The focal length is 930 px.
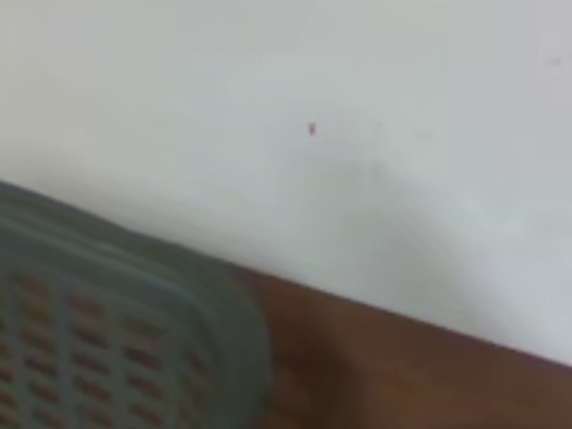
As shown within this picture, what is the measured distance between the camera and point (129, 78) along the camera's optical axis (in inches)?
29.15

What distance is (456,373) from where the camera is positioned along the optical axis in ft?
2.489

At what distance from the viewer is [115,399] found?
51.2cm

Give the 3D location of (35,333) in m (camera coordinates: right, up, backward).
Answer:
(-0.138, -0.065, -0.514)

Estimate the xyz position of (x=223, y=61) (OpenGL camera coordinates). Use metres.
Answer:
(-0.048, 0.116, -0.690)

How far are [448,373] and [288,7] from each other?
1.064 feet

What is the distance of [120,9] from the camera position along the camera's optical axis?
695 millimetres

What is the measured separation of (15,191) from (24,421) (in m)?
0.162

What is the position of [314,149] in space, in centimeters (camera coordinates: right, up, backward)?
(2.1, 5.2, -71.6)

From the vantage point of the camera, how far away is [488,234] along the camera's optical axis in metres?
0.707

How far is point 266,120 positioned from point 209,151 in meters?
0.070

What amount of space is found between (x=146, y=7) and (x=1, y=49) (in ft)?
0.538

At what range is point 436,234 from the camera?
728mm

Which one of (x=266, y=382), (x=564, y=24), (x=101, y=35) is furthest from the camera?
(x=101, y=35)

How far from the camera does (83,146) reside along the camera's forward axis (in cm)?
81.3

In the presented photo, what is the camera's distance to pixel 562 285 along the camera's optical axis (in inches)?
28.11

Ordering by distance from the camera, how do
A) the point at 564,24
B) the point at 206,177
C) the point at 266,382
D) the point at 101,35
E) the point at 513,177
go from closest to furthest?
the point at 266,382, the point at 564,24, the point at 513,177, the point at 101,35, the point at 206,177

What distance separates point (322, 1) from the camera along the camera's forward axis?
0.623m

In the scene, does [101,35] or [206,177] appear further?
[206,177]

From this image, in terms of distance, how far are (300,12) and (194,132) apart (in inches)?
6.32

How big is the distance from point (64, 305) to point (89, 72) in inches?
12.46

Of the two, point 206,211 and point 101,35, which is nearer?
point 101,35

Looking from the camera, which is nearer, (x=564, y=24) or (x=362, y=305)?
(x=564, y=24)
